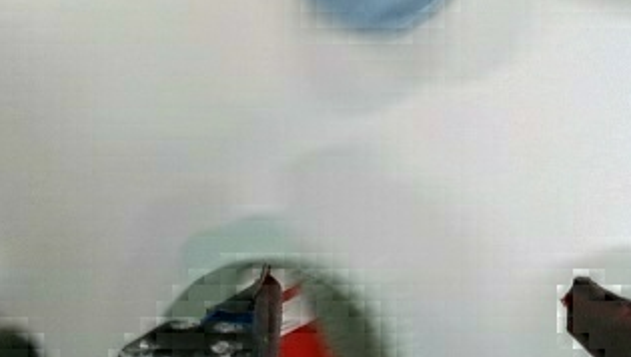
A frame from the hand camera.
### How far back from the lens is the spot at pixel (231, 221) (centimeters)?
~41.7 centimeters

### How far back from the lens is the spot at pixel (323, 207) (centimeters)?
~42.0 centimeters

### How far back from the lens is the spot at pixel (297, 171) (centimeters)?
~42.0 centimeters

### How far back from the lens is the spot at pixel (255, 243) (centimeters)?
~41.9 centimeters

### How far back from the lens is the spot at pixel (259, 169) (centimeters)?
~41.8 centimeters

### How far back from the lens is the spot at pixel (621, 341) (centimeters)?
~14.5 centimeters

